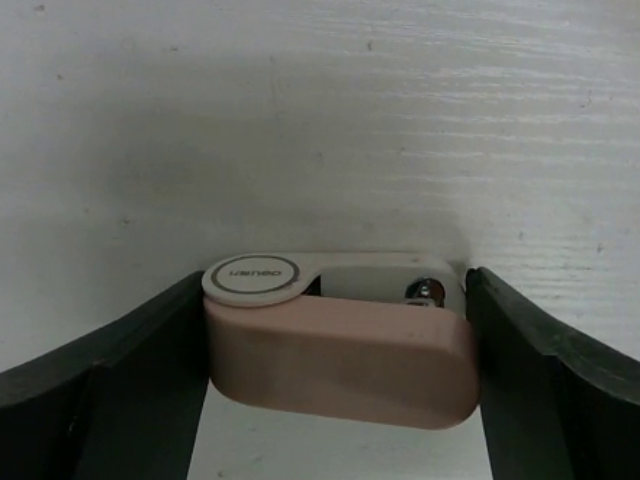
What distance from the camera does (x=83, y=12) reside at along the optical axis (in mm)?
131

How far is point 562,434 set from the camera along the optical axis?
7.5cm

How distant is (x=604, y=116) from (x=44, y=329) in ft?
0.519

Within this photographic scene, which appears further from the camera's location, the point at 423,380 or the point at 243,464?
the point at 243,464

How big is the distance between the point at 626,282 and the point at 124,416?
5.13 inches

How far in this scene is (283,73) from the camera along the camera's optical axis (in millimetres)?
135

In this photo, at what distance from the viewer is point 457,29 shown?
0.426 ft

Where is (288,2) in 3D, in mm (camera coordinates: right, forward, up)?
(-7, 129, 54)

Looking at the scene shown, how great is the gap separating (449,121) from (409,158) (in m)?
0.013

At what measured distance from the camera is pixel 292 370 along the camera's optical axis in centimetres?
12.4

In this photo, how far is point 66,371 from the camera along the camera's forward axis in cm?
8.7

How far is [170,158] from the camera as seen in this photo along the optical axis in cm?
14.4

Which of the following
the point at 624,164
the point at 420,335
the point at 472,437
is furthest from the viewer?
the point at 472,437

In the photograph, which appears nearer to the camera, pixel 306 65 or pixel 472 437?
pixel 306 65

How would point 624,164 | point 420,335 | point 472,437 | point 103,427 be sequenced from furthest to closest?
point 472,437
point 624,164
point 420,335
point 103,427

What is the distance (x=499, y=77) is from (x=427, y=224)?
4.1 centimetres

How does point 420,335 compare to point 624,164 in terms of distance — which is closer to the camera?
point 420,335

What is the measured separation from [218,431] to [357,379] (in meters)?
0.070

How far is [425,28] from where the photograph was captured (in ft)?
0.426

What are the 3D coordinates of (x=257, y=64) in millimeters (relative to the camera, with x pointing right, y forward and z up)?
(-15, 135, 41)

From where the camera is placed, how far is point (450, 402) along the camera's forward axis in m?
0.119

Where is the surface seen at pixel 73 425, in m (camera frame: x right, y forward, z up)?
(-0.032, 0.078, -0.024)

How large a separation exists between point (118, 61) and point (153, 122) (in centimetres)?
1.6
